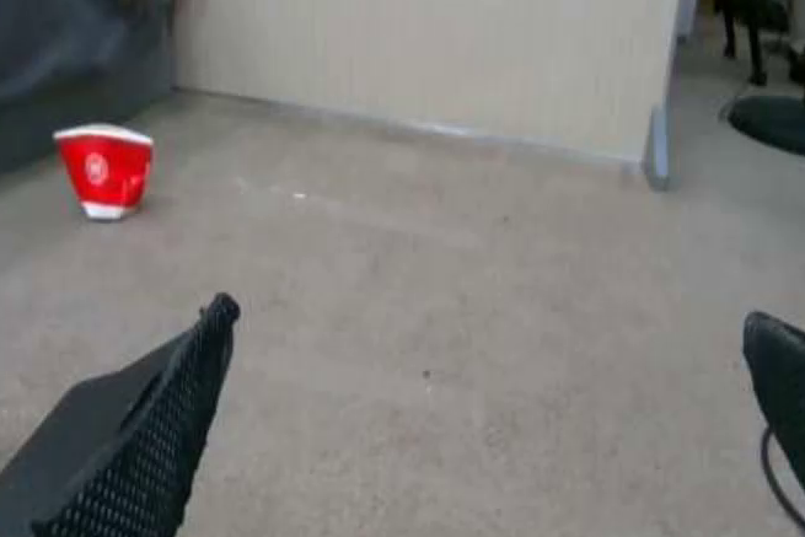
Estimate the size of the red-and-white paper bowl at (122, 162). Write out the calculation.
Actual size ~ 13.1 cm
Opposite edges: (71, 181), (152, 152)
Size in the image = sqrt((152 - 71)**2 + (181 - 152)**2) = 86 px
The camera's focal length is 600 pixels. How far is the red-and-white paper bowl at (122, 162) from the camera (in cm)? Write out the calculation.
Distance from the camera = focal length * actual size / size in the image = 600 * 13.1 / 86 = 91.4 cm
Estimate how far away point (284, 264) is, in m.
0.916
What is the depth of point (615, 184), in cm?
127.5
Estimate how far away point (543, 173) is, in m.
1.278
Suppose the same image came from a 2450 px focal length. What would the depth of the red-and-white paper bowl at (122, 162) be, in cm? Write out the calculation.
Distance from the camera = focal length * actual size / size in the image = 2450 * 13.1 / 86 = 373.2 cm
